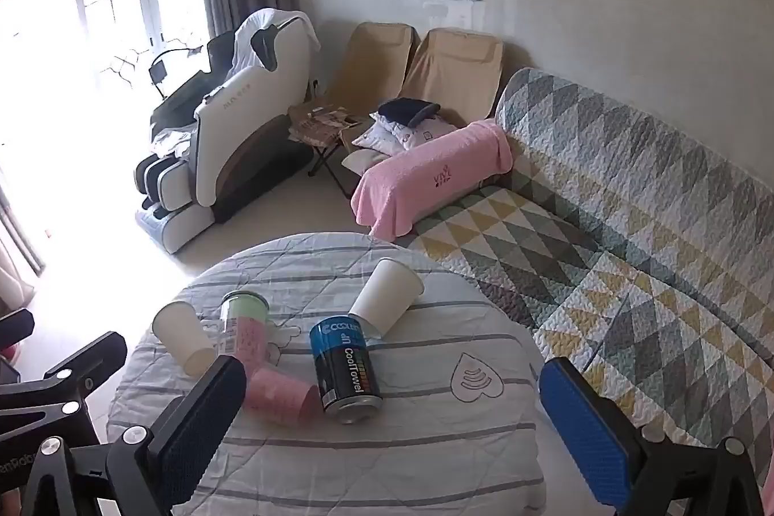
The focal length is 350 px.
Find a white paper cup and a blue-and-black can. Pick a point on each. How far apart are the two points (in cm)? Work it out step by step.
White paper cup: at (395, 285), depth: about 43.6 cm
Blue-and-black can: at (350, 396), depth: about 32.8 cm
Difference across the image: about 11.3 cm
Depth difference = 43.6 - 32.8 = 10.8 cm
Distance = sqrt(difference across the image^2 + depth difference^2) = sqrt(11.3^2 + 10.8^2) = 15.6 cm
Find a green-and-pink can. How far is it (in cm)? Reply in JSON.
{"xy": [246, 311], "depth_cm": 40.6}
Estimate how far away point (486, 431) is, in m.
0.344
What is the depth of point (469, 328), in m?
0.446
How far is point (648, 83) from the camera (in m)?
0.851
